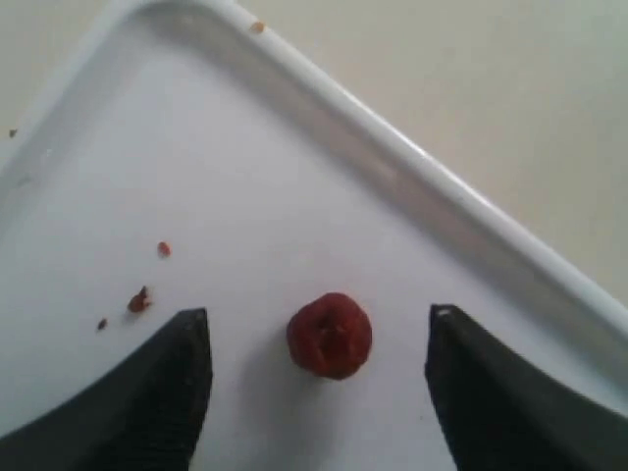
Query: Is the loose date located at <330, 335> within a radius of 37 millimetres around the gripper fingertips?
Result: yes
